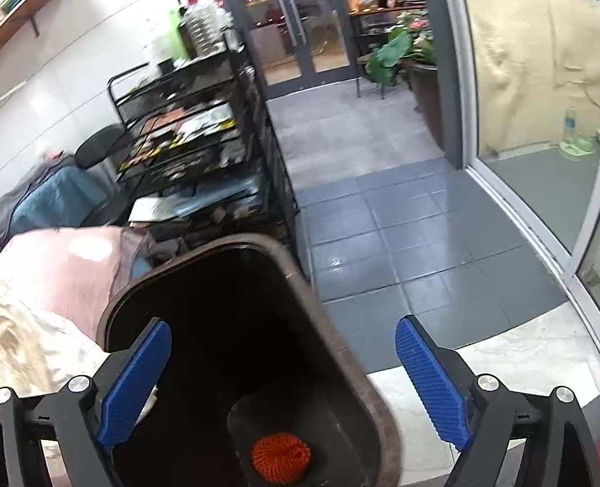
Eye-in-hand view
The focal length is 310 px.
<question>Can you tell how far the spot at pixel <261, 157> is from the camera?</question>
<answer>0.79 metres.</answer>
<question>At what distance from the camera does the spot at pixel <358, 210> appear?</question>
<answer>1.43 metres.</answer>
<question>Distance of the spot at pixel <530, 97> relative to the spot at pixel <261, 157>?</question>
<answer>1.40 metres.</answer>
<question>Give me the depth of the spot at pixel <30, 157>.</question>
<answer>1.13 metres.</answer>
